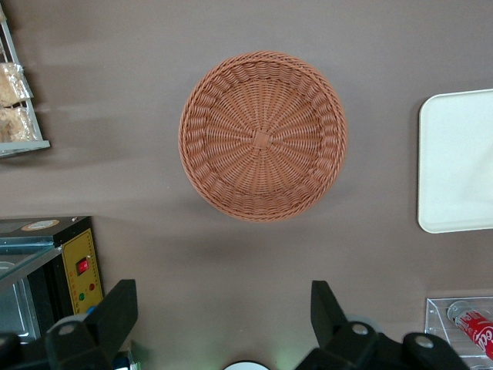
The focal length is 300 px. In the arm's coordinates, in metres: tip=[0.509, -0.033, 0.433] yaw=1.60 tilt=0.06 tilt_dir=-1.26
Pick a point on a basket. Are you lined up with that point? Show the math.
Basket: pixel (262, 137)
Going straight down, the gripper lands at: (252, 176)
Gap right in the picture: about 0.018 m
Gap up in the picture: about 0.075 m
Picture right, in the arm's axes = (cos(yaw), sin(yaw)) = (cos(1.60), sin(1.60)) = (-0.029, 1.000)
Picture up, in the arm's axes = (-sin(yaw), cos(yaw)) = (-1.000, -0.029)
Move = gap right * picture right + gap up * picture up = 0.018 * (-0.029, 1.000) + 0.075 * (-1.000, -0.029) = (-0.076, 0.016) m
New position = tip + move = (0.509, -0.033) + (-0.076, 0.016) = (0.433, -0.017) m
Length of the move = sqrt((-0.076)^2 + 0.016^2) = 0.078 m
Lined up (within 0.02 m)? 0.078 >= 0.02, so no
